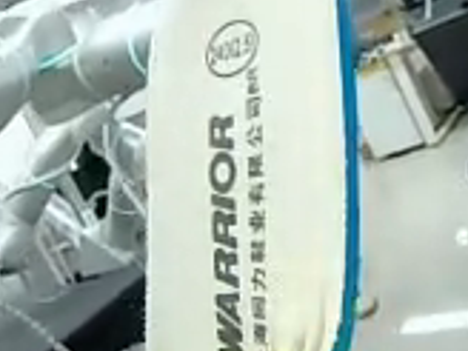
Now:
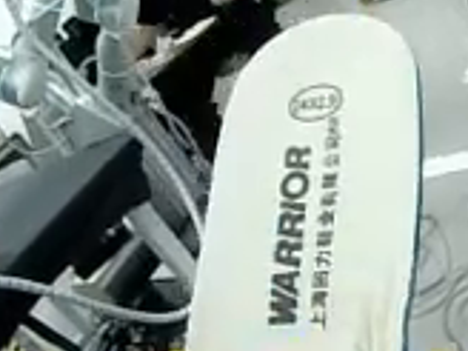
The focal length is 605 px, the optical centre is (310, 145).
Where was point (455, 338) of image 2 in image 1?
out of view
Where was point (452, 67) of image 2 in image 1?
[446, 226]
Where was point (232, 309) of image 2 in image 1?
moved
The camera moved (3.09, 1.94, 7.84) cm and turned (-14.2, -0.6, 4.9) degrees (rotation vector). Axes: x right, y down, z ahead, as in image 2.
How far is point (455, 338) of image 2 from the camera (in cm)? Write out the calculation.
Match in image 1: out of view, so can't triangulate
Depth by eye ~ 136.7 cm
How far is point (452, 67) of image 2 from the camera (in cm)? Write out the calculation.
Match in image 1: (446, 226)
Lens distortion: small
Corrected for the turn = (446, 226) rotated by (14.2, 0.6, -4.9) degrees = (453, 63)
Parallax in y = 63 - 67 = -4 px, too small to triangulate
Depth by eye ~ 264.6 cm
